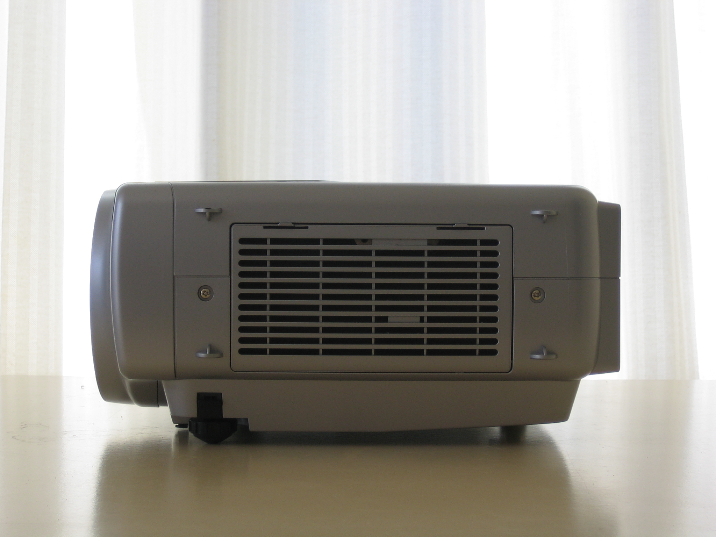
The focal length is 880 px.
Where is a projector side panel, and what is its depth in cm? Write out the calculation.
Position in the image: (144, 281)
Edge pixels: (142, 184), (144, 379)
Size in pixels = √((144 − 142)² + (379 − 184)²) = 195 px
Actual size ≈ 11.0 cm
Distance from the camera = focal length × actual size ÷ size in pixels = 880 × 11.0 ÷ 195 = 49.6 cm
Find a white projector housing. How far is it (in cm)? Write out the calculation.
Position in the image: (352, 303)
Edge pixels: (91, 303), (617, 303)
Size in pixels = 617 − 91 = 526 px
Actual size ≈ 30.1 cm
Distance from the camera = focal length × actual size ÷ size in pixels = 880 × 30.1 ÷ 526 = 50.4 cm
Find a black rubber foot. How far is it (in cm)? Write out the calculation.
Position in the image: (213, 429)
Edge pixels: (189, 429), (235, 429)
Size in pixels = 235 − 189 = 46 px
Actual size ≈ 2.7 cm
Distance from the camera = focal length × actual size ÷ size in pixels = 880 × 2.7 ÷ 46 = 51.7 cm
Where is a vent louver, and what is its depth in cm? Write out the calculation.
Position in the image: (371, 297)
Edge pixels: (232, 297), (511, 299)
Size in pixels = √((511 − 232)² + (299 − 297)²) = 279 px
Actual size ≈ 16.0 cm
Distance from the camera = focal length × actual size ÷ size in pixels = 880 × 16.0 ÷ 279 = 50.5 cm
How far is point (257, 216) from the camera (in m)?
0.502
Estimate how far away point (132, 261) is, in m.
0.496
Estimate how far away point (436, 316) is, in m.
0.504
